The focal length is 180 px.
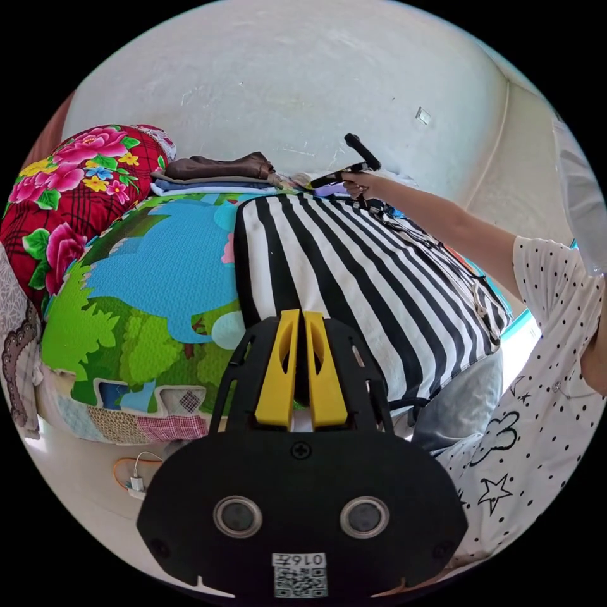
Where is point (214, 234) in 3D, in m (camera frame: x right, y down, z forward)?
(-0.216, -0.182, 0.368)

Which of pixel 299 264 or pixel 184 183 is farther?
pixel 184 183

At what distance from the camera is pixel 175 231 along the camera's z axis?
34.0cm

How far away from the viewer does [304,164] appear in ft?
3.26

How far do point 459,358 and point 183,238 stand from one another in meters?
0.70

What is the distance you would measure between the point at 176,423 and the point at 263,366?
202 mm

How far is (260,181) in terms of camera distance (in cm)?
61.1

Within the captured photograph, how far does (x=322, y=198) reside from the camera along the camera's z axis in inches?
29.99

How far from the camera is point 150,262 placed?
0.26 metres

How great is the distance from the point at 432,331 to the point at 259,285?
35.9cm

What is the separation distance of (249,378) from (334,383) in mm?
38

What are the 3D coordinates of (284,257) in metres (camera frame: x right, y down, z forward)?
(-0.044, -0.110, 0.356)

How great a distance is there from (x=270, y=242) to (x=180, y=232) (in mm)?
228

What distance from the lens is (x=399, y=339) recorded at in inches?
11.47

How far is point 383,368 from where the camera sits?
0.831 ft

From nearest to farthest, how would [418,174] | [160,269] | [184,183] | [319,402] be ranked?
1. [319,402]
2. [160,269]
3. [184,183]
4. [418,174]

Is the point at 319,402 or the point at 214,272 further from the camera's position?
the point at 214,272

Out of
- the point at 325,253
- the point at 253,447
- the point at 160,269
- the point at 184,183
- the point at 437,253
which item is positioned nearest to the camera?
the point at 253,447

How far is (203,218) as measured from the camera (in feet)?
1.36

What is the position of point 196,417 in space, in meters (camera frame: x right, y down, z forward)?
(-0.136, 0.133, 0.174)

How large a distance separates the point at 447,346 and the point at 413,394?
13.7 cm

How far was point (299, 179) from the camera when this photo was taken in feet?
2.92

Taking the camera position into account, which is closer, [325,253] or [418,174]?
[325,253]
